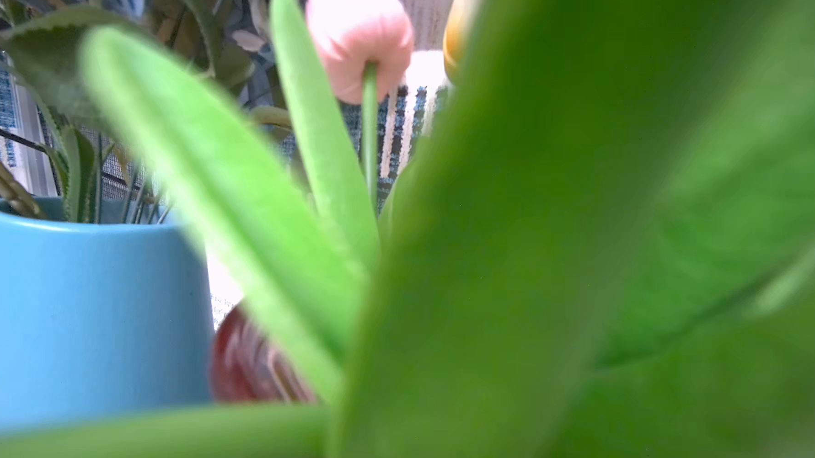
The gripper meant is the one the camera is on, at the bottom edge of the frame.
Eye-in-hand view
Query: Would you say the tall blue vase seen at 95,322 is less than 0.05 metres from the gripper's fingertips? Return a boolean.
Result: false
